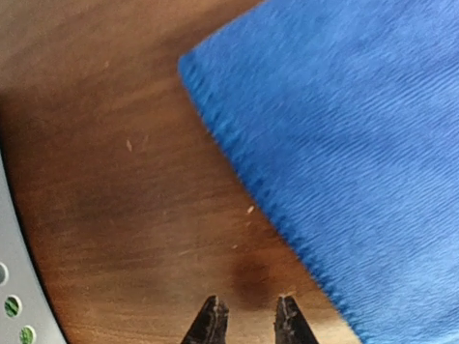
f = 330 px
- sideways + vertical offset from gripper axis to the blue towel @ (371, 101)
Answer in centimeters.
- 3.4 cm to the right and 6.2 cm up
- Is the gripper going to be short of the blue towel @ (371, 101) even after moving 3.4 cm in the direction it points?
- no
